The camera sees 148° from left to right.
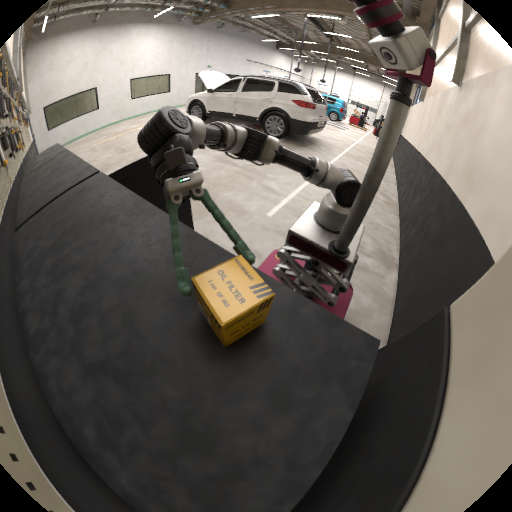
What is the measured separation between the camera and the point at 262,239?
176.7cm

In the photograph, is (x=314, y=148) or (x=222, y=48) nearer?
(x=314, y=148)

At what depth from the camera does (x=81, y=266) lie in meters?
0.357

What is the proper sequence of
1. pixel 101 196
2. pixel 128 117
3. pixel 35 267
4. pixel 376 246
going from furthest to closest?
pixel 128 117 > pixel 376 246 > pixel 101 196 > pixel 35 267

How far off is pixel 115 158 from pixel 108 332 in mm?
4242

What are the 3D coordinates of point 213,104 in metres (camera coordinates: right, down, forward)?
(-1.132, -4.034, 4.132)

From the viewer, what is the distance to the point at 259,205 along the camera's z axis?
2.117 m

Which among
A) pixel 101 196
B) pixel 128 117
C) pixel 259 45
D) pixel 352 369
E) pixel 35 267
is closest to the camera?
pixel 352 369

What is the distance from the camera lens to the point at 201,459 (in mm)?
171

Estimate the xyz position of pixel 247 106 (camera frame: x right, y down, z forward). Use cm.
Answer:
(-20.0, -352.6, 376.0)

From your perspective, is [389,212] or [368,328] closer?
[368,328]

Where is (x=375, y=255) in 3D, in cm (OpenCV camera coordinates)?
(124.2, -0.5, 180.9)

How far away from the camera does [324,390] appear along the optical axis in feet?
0.859

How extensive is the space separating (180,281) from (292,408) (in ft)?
0.851

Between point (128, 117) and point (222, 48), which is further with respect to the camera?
point (222, 48)

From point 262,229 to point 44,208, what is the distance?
1683mm

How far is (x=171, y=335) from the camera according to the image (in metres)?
0.300

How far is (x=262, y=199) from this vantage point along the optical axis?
2.205m

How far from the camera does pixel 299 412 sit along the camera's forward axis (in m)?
0.237

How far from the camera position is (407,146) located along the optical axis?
3.408 metres

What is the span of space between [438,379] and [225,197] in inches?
88.73

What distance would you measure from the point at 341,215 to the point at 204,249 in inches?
21.01

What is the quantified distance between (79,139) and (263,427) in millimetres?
9895
